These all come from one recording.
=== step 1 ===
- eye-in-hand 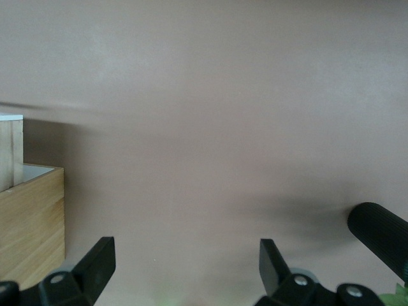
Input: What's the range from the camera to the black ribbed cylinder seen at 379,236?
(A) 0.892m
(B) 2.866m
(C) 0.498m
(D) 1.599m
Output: (C)
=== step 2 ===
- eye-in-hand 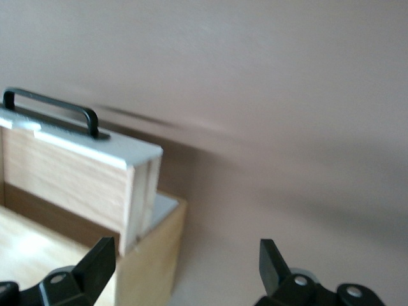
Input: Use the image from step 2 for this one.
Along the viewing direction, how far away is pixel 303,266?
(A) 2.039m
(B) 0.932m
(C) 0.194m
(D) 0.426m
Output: (D)
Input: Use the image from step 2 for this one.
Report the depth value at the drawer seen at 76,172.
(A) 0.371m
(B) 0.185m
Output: (A)
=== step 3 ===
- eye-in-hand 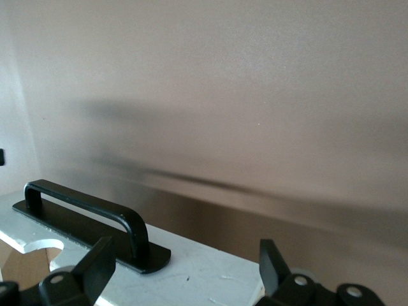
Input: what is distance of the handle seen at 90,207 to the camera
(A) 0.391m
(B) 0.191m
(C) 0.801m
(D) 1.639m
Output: (B)
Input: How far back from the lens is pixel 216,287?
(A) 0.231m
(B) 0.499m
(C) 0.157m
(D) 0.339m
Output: (C)
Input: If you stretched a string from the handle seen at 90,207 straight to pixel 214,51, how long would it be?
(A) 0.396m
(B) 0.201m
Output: (B)
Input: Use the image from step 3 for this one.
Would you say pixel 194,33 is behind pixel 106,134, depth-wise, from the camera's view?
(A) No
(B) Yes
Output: (A)
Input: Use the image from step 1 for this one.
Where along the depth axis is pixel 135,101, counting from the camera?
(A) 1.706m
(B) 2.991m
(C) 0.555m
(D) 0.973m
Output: (C)
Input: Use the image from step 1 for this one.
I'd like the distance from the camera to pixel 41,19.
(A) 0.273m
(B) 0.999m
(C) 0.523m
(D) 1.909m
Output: (C)
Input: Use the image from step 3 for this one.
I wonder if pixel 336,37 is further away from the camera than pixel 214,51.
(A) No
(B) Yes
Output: (A)
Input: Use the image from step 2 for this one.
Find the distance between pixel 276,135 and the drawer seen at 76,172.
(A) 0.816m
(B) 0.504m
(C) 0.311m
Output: (C)
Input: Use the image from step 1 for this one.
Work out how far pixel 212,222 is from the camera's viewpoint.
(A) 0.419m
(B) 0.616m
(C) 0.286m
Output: (B)
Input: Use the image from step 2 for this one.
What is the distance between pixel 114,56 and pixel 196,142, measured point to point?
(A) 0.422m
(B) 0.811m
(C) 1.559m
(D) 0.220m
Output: (D)
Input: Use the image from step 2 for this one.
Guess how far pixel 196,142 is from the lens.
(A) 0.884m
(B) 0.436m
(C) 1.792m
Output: (B)
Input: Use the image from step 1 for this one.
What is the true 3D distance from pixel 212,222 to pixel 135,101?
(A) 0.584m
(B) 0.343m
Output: (B)
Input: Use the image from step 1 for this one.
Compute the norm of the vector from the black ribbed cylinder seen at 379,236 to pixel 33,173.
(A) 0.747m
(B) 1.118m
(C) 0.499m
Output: (A)
